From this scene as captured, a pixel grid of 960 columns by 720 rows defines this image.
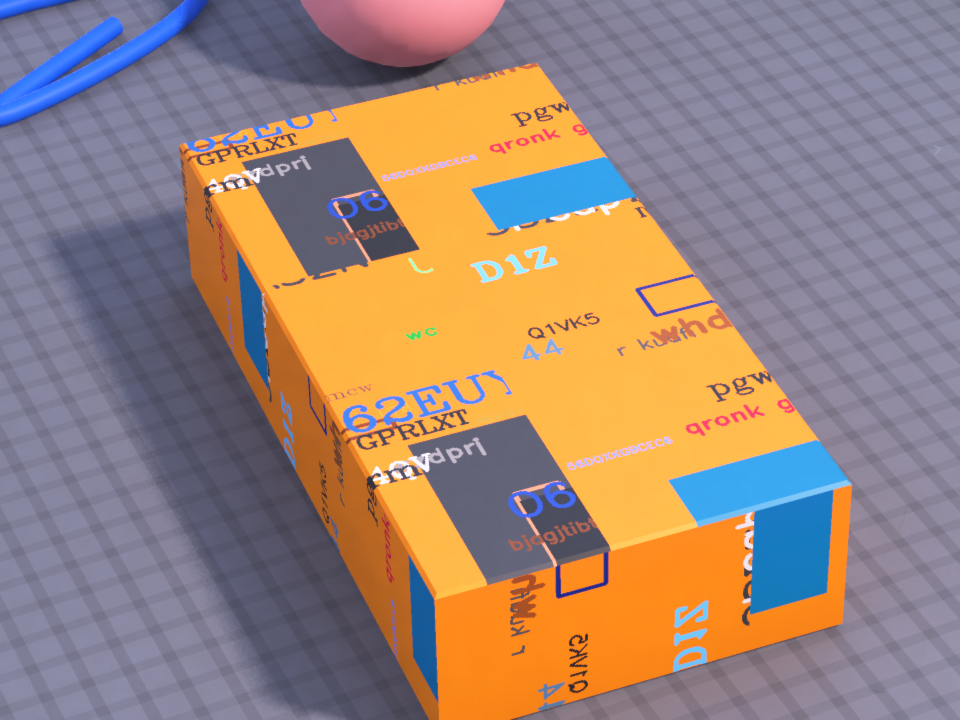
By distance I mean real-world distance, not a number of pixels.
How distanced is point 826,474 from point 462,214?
0.377 ft

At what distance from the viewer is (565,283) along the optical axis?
67.5 cm

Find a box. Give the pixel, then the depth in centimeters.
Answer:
[511, 397], 64.5 centimeters

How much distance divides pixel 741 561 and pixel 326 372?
0.095 m

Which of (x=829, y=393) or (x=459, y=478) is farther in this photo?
(x=829, y=393)

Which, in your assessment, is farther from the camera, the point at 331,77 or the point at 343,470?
the point at 331,77

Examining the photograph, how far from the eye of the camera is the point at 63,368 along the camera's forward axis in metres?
0.718

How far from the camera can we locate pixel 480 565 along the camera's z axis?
23.82 inches

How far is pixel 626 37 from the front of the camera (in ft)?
2.699

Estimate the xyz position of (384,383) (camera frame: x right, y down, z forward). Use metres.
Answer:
(-0.019, 0.005, 0.649)

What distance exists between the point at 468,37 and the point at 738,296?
110 millimetres

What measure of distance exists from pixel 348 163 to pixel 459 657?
0.477 feet

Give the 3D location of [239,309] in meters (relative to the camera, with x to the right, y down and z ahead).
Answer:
(-0.053, -0.011, 0.702)

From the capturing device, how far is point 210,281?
72.4 cm

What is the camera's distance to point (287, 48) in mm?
822

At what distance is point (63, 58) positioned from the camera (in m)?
0.811

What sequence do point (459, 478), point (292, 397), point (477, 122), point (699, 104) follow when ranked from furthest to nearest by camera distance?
1. point (699, 104)
2. point (477, 122)
3. point (292, 397)
4. point (459, 478)

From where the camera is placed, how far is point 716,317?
2.181ft
